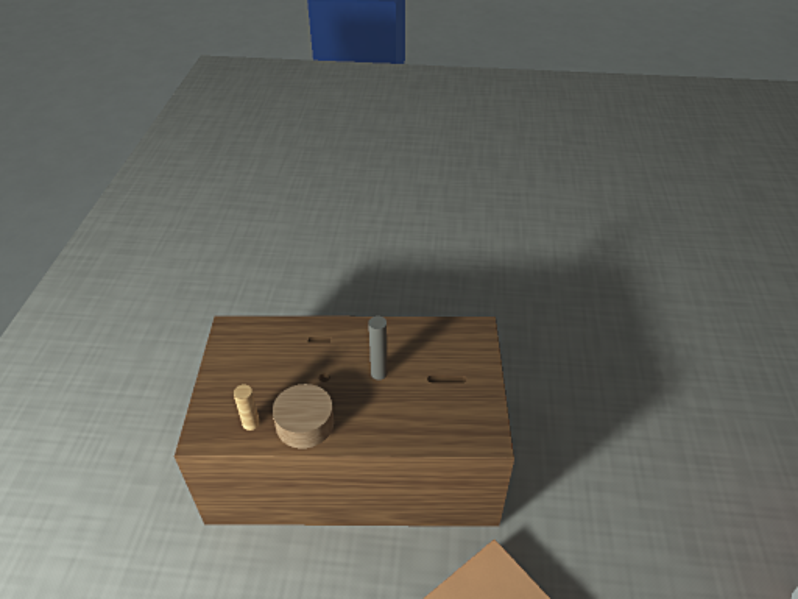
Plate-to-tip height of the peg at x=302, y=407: 1.5 cm
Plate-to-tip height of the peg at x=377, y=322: 4.4 cm
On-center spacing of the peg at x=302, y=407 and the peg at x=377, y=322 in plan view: 5.4 cm
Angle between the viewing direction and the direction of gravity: 45 deg
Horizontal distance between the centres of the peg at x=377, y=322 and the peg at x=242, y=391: 7.8 cm
